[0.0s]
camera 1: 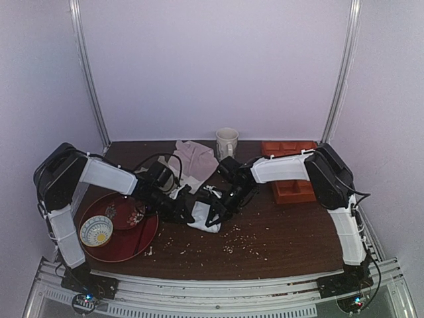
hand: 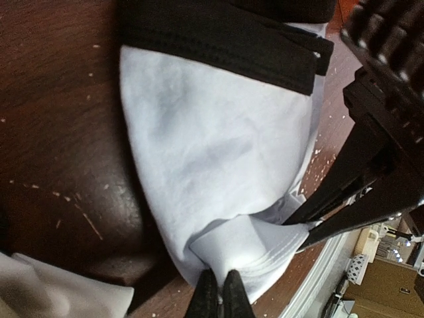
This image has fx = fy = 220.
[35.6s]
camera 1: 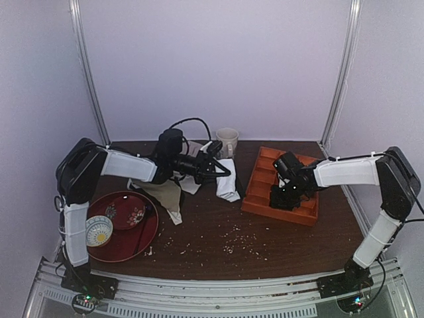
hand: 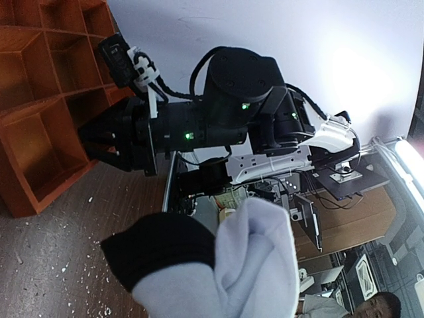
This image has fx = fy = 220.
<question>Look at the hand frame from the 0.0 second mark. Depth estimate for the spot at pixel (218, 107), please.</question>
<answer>Its depth is about 2.9 in.</answer>
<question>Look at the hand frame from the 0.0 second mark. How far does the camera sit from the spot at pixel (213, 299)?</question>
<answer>Estimated at 2.7 in.</answer>
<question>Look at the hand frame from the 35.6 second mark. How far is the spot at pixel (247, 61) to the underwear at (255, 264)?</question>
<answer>About 6.3 in apart.</answer>
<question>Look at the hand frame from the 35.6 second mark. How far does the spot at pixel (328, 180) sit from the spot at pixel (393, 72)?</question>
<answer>The distance is about 19.7 in.</answer>
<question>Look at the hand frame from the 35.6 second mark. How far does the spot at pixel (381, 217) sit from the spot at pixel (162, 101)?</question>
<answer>124.4 in</answer>
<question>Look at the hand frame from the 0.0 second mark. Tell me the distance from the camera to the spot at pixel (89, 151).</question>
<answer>That's 2.5 in.</answer>
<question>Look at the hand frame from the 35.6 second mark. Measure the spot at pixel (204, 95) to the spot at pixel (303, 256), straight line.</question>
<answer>Straight line: 128.3 in.</answer>
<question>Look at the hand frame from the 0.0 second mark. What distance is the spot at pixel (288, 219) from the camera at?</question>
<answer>Roughly 4.5 in from the viewpoint.</answer>
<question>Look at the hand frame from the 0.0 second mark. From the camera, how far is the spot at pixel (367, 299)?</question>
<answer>I'd estimate 73.0 in.</answer>
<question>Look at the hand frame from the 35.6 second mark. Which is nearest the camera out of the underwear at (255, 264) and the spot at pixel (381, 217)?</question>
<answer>The nearer one is the underwear at (255, 264).</answer>
